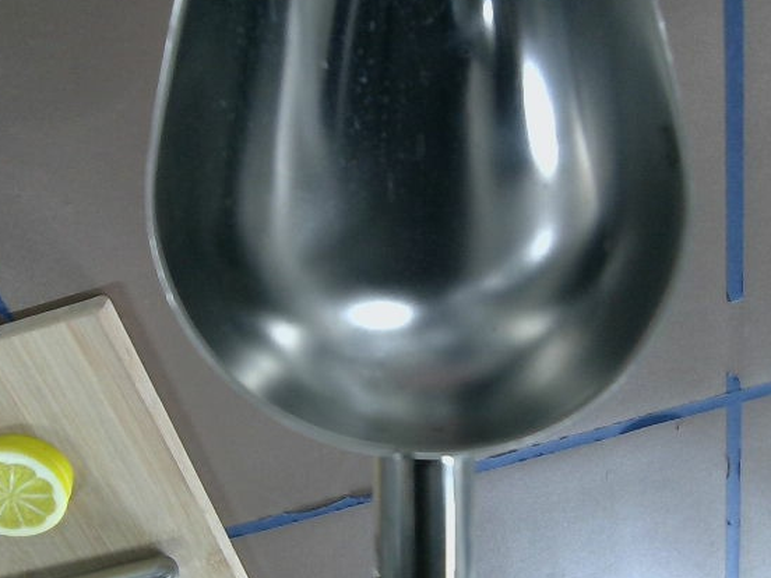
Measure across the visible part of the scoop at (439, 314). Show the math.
Real size ≈ 8.2 cm
Endpoints: (179, 314), (654, 314)
Apparent size = 654 − 179 = 475 px
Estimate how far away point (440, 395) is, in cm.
10.0
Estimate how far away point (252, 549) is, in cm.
42.6
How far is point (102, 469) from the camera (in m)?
0.368
